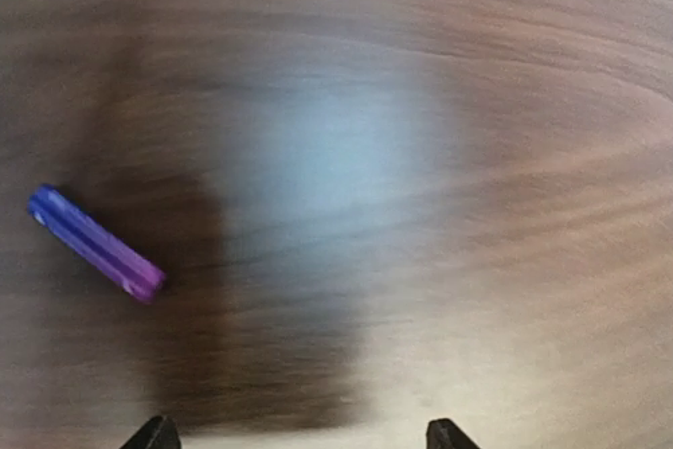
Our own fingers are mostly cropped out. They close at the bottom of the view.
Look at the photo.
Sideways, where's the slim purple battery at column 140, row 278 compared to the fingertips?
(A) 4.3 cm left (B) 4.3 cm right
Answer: A
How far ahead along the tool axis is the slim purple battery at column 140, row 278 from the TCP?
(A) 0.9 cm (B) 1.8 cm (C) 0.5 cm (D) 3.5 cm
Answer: D
